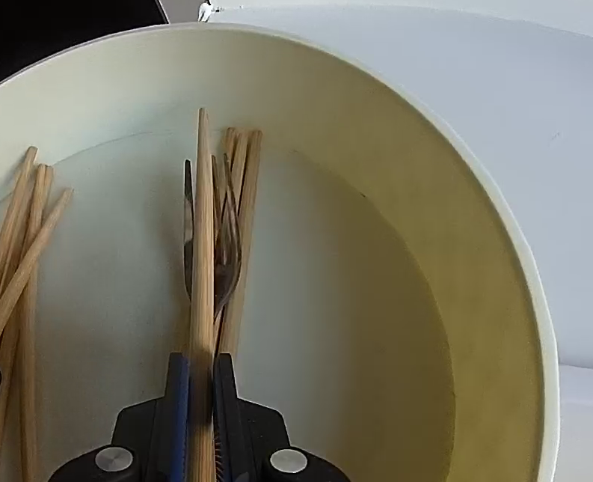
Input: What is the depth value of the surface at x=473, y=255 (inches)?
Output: 5.0 inches.
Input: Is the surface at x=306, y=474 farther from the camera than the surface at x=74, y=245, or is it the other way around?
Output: The surface at x=74, y=245.
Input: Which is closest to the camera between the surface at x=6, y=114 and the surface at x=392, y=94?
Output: The surface at x=392, y=94.
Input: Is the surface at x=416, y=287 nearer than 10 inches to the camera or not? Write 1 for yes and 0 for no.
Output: 1
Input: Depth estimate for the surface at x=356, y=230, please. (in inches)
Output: 7.1 inches.
